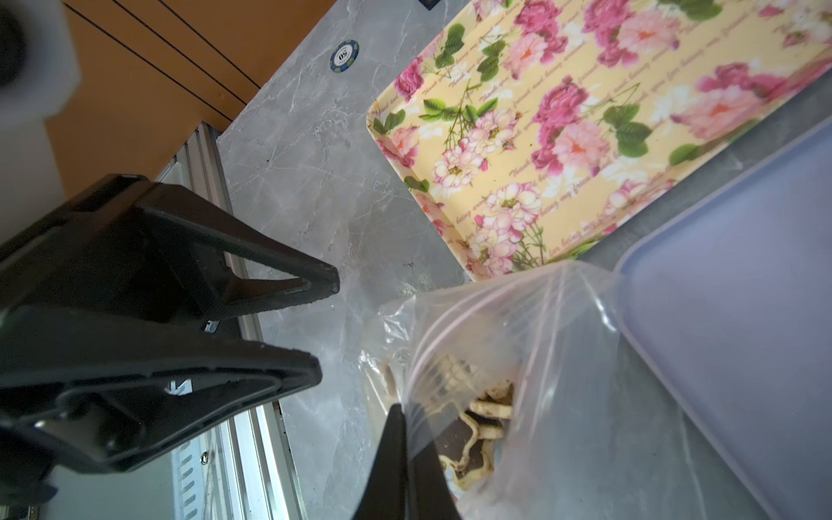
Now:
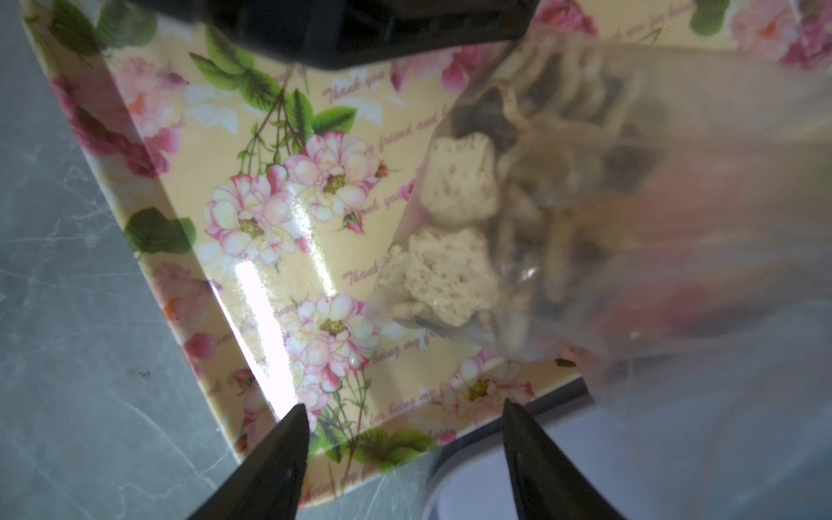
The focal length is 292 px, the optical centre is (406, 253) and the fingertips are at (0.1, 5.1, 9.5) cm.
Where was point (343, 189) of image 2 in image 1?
[499, 133]
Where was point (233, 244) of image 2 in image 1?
[447, 182]
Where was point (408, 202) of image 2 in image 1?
[540, 122]
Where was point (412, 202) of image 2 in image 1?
[543, 121]
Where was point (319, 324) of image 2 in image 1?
[500, 204]
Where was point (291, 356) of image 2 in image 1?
[487, 227]
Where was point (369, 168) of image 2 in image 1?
[511, 118]
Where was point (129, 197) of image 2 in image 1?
[403, 172]
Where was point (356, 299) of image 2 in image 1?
[520, 183]
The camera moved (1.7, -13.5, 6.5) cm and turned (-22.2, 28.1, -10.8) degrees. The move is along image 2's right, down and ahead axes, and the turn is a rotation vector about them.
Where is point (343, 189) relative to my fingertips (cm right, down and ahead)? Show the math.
Same point in image 1: (499, 133)
Lens distortion: small
Corrected for the turn = (499, 133) rotated by (22.2, -28.1, 10.8) degrees = (394, -9)
Shift in y = -9 - 189 = -198 px
Pixels from centre = -9 - 253 = -262 px
Depth = (focal length * move down - pixels from centre * move ahead) / shift = (292 * (-13.5) - (-262) * 6.5) / (-198) = (-3942 - (-1703)) / (-198) = -2239 / (-198) = 11.3 cm
Right of the camera ≈ -2.4 cm
Down from the camera ≈ -2.3 cm
Offset = (right, down, depth) - fingertips = (-2.4, -2.3, 11.3) - (0.1, 5.1, 9.5) = (-2.5, -7.4, 1.8) cm
Between the fingers? no
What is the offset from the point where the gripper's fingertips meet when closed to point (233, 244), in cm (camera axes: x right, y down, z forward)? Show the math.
Same point in image 1: (447, 182)
Lens distortion: small
Corrected for the turn = (447, 182) rotated by (22.2, -28.1, 10.8) degrees = (321, 30)
Shift in y = 30 - 244 = -214 px
Pixels from centre = 30 - 253 = -223 px
Depth = (focal length * move down - pixels from centre * move ahead) / shift = (292 * (-13.5) - (-223) * 6.5) / (-214) = (-3942 - (-1449.5)) / (-214) = -2492.5 / (-214) = 11.6 cm
Right of the camera = (x - centre x) * depth / focal length = (233 - 406) * 11.6 / 292 = -6.9 cm
Down from the camera = (y - centre y) * depth / focal length = (244 - 253) * 11.6 / 292 = -0.4 cm
Offset = (right, down, depth) - fingertips = (-6.9, -0.4, 11.6) - (0.1, 5.1, 9.5) = (-7.0, -5.5, 2.1) cm
Between the fingers? no
